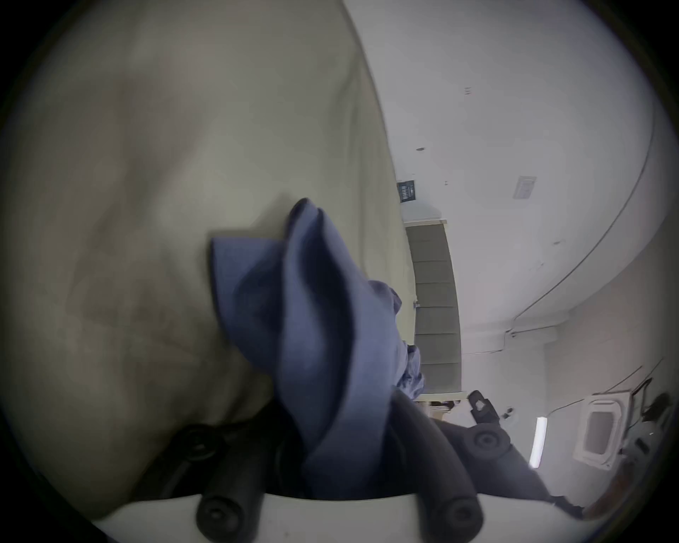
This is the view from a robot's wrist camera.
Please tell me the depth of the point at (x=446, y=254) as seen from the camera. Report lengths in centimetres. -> About 139.7 centimetres.
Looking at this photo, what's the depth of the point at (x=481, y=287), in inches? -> About 85.6 inches.
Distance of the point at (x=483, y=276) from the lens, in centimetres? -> About 194.1 centimetres.
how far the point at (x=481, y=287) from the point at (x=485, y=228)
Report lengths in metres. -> About 1.202 metres.
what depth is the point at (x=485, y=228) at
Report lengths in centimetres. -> About 133.0 centimetres.
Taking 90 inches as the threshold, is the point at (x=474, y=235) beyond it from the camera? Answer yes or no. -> No.
